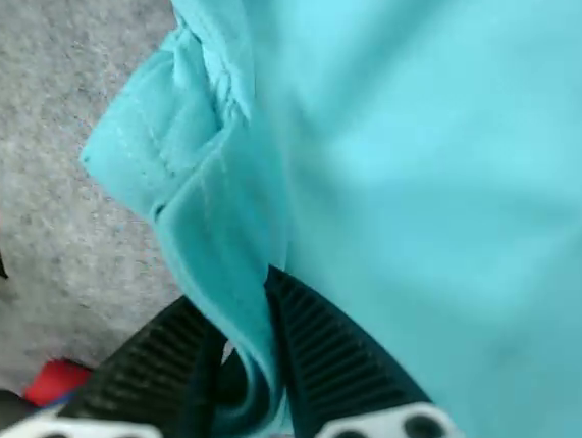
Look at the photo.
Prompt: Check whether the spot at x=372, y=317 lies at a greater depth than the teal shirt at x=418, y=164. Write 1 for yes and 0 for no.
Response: 1

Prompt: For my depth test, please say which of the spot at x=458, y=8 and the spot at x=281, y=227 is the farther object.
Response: The spot at x=281, y=227.

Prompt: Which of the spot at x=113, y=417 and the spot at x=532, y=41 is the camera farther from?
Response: The spot at x=532, y=41.

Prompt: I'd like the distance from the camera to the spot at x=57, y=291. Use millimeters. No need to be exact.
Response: 203 millimeters.

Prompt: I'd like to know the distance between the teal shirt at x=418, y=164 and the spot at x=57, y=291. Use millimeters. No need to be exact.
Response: 163 millimeters.

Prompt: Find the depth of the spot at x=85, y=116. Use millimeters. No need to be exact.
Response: 154 millimeters.

